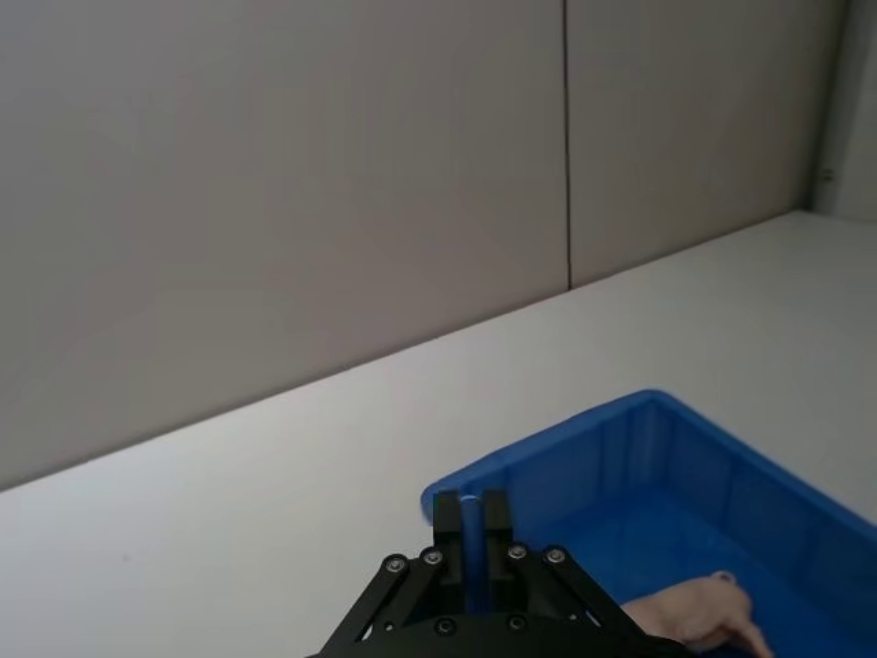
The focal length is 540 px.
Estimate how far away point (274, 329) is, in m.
0.498
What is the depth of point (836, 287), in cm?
59.0
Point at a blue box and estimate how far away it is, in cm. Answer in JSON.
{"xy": [659, 501], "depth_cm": 35.4}
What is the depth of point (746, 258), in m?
0.663
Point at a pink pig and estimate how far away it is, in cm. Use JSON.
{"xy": [702, 613], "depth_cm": 25.9}
